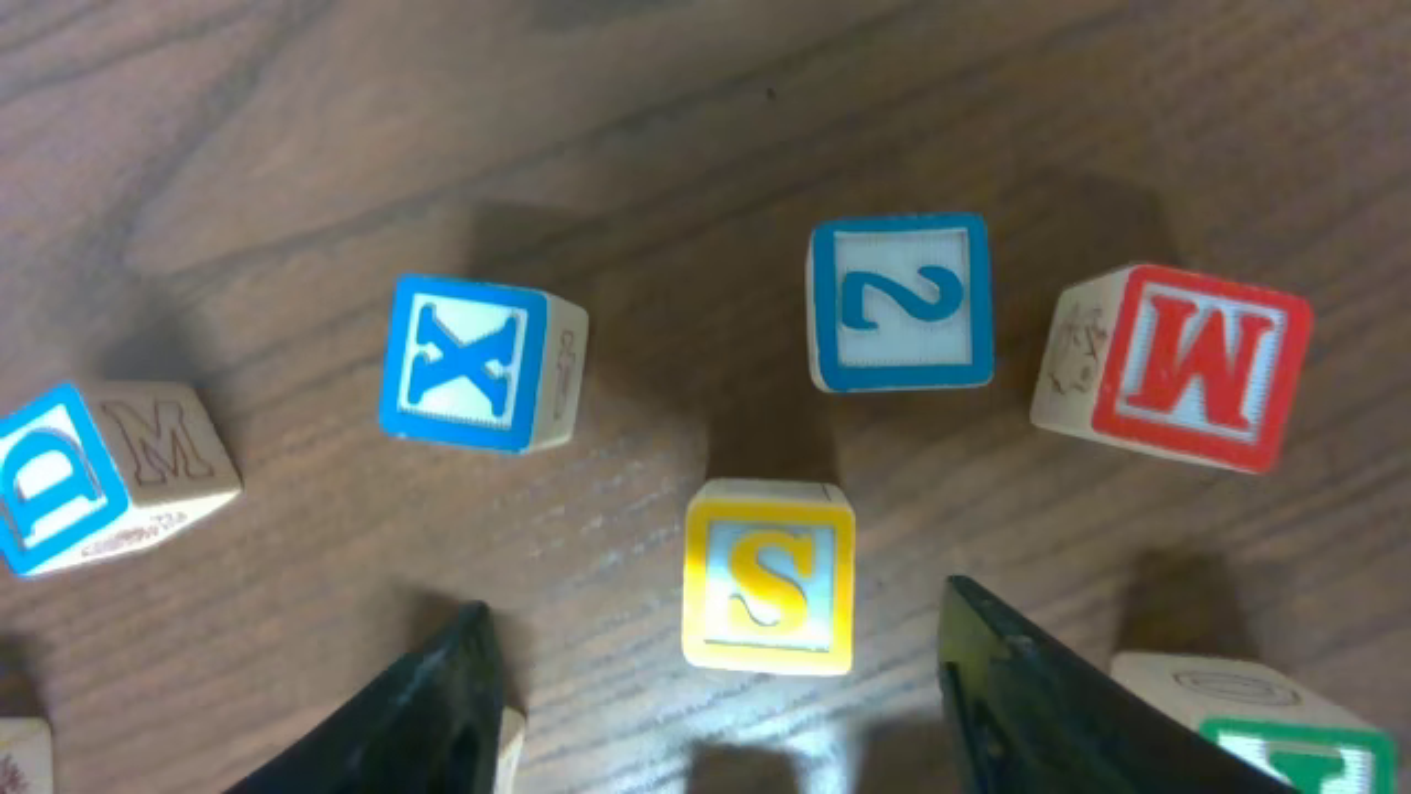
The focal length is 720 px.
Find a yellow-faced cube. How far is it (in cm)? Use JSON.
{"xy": [772, 530], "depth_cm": 12.5}
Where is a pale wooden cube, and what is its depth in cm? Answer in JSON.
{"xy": [1231, 698], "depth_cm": 12.4}
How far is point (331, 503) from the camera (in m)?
0.168
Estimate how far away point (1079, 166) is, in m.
0.150
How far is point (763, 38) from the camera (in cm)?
15.8
